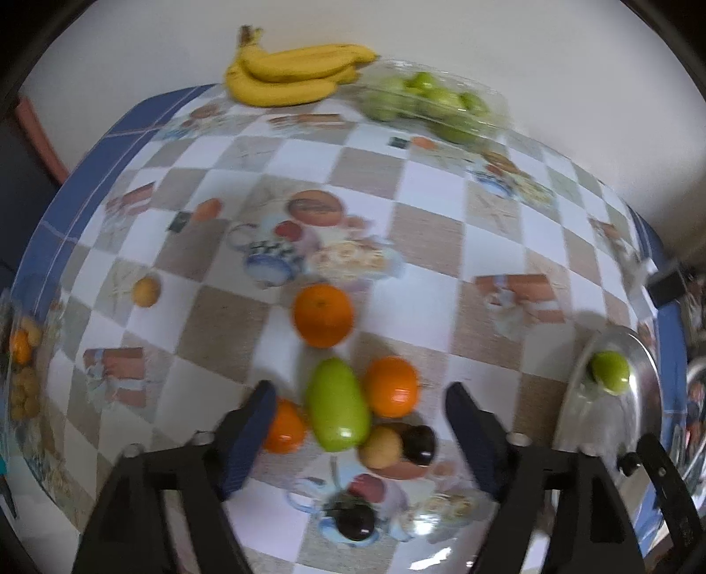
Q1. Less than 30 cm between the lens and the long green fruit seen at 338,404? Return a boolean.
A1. True

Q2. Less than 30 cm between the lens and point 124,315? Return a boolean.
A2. True

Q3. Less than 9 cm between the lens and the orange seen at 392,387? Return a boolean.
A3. False

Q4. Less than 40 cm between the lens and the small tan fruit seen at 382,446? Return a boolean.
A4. True

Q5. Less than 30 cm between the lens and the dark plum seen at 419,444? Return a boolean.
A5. True

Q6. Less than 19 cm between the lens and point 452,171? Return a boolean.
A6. False

